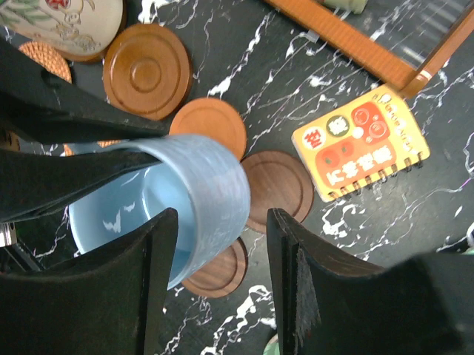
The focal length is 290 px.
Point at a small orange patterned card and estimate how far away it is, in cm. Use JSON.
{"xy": [369, 138], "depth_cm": 27.6}
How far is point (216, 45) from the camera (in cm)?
31.4
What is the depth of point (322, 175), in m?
0.289
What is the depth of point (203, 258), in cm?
16.3
